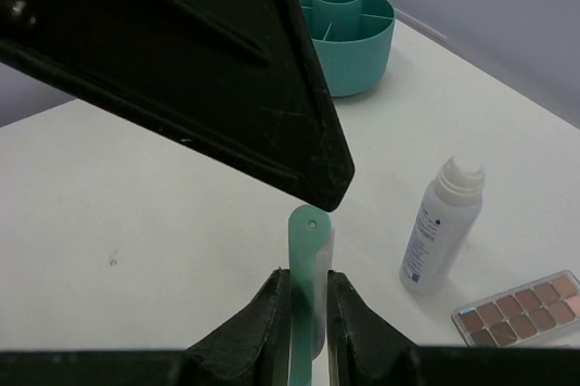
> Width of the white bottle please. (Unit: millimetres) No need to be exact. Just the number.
41
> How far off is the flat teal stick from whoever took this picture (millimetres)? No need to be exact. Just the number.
150
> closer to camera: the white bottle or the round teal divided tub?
white bottle
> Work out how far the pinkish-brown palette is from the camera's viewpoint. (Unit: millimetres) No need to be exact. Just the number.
389
